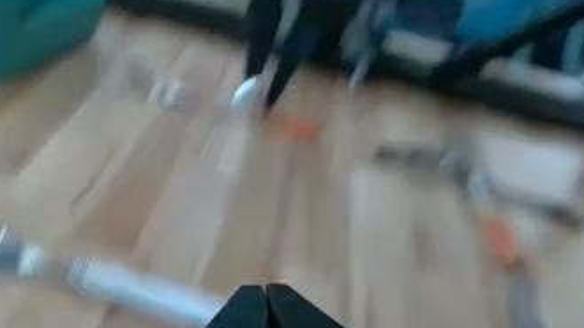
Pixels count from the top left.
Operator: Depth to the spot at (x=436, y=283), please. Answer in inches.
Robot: 15.0 inches
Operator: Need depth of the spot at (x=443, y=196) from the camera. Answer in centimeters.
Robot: 48.2 centimeters
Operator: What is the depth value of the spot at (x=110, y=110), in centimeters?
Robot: 45.5 centimeters
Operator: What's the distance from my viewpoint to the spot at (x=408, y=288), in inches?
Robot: 14.5 inches
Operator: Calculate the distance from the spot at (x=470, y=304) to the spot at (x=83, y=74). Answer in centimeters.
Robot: 36.1 centimeters
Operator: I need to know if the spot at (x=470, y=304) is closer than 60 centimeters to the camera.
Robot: yes
